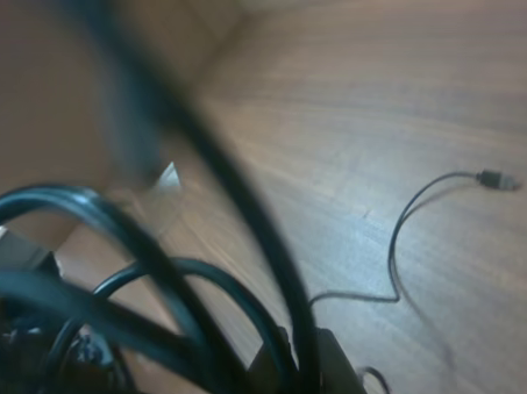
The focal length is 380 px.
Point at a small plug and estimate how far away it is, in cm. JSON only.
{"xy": [492, 179], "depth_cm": 37.8}
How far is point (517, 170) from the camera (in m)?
0.369
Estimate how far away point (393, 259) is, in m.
0.394
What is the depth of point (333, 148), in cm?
53.6
